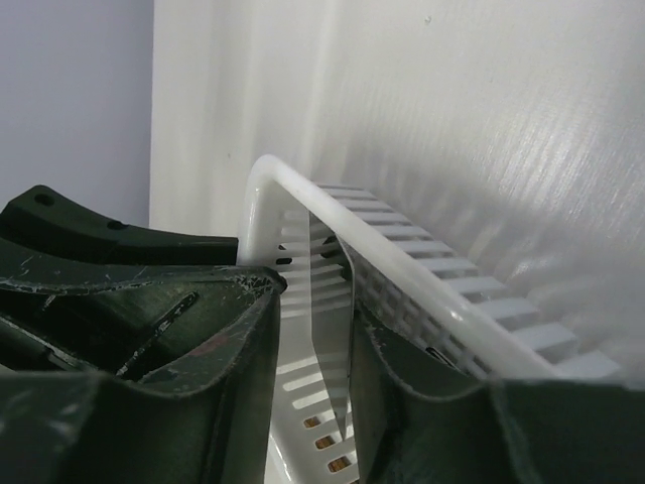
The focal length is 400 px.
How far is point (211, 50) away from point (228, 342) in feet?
0.917

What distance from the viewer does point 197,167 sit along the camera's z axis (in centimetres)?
35.4

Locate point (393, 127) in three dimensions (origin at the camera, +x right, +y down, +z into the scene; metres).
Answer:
(0.025, -0.042, 0.141)

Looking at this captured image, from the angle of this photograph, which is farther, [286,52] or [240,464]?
[286,52]

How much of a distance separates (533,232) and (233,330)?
8.1 centimetres

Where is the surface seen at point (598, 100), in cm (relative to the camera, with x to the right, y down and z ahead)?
(6.1, -3.2, 8.6)

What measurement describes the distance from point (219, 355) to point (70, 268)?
3.92 inches

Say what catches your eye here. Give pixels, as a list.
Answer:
- credit card (333,342)

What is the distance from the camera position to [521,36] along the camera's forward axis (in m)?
0.100

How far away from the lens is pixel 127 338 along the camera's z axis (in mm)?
163

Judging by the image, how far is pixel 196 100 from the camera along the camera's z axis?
1.134 feet

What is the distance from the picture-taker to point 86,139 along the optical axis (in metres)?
0.551

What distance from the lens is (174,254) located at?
171mm

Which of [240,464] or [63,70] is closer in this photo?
[240,464]

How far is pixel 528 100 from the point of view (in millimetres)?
99

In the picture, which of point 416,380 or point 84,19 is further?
point 84,19

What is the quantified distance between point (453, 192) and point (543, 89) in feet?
0.117

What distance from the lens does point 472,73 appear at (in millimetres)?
113
